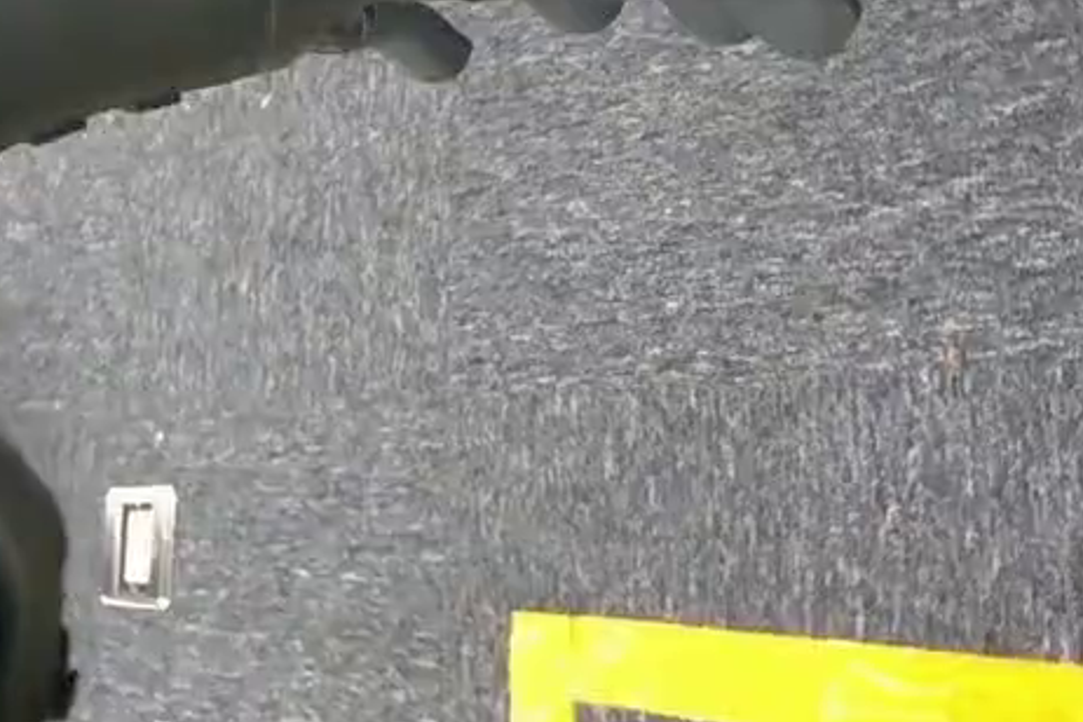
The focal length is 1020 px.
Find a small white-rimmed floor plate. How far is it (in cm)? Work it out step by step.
Location: (139, 575)
Edges: (137, 607), (141, 486)
Size in the image = sqrt((141 - 137)^2 + (607 - 486)^2) = 121 px
Actual size ≈ 11.7 cm
Depth = focal length * actual size / size in the image = 1020 * 11.7 / 121 = 98.6 cm
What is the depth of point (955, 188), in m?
0.606
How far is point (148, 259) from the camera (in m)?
1.042
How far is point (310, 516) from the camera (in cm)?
86.8
